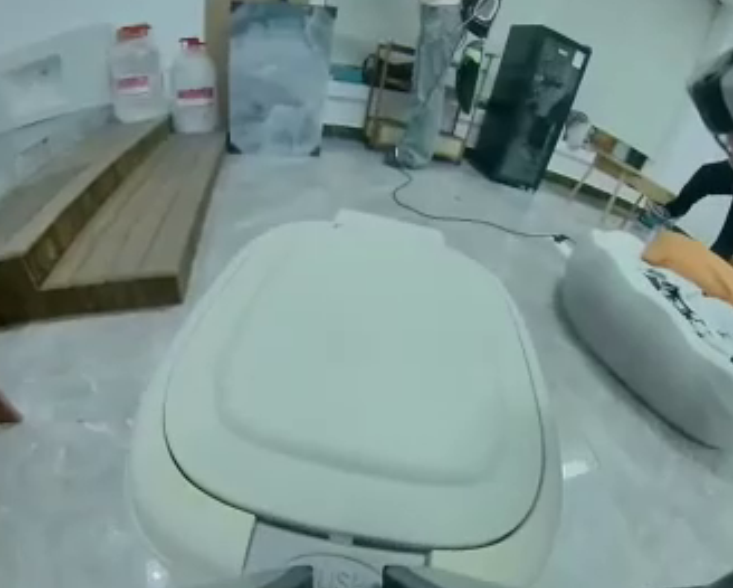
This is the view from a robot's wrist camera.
Estimate how far from the lens the spot at (566, 551) is. Measure in meters. Return JSON.
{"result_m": 0.43}
I'd like to know which is nearer the camera: the spot at (497, 119) or the spot at (430, 184). Return JSON.
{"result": "spot at (430, 184)"}
What's the camera's distance to the spot at (450, 112)? Measure in meters. Return JSON.
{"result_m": 2.59}
Tell me which of the spot at (307, 135) and the spot at (334, 103) is more distant from the lens. Return JSON.
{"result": "spot at (334, 103)"}
Measure how far the spot at (334, 103) and the spot at (282, 166) are from each other. Measure in meters. Return JSON.
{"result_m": 0.92}
